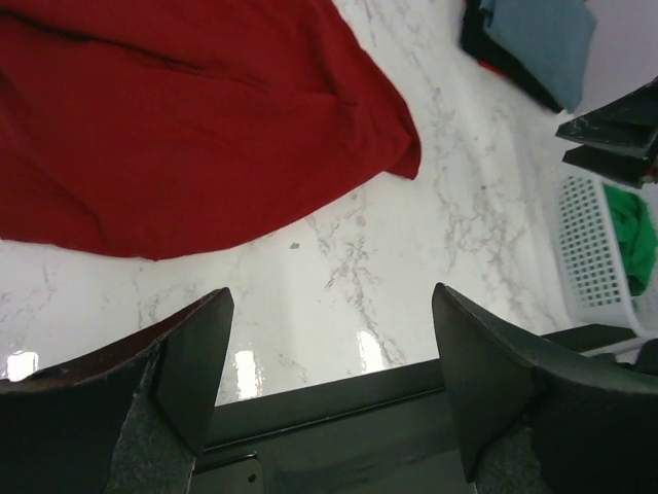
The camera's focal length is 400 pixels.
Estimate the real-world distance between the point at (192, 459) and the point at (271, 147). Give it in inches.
13.7 in

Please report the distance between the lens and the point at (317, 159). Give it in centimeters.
42.8 cm

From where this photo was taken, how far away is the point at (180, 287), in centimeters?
34.9 cm

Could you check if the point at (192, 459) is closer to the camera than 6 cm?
No

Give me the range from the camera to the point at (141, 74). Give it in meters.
0.363 m

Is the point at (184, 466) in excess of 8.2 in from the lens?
No

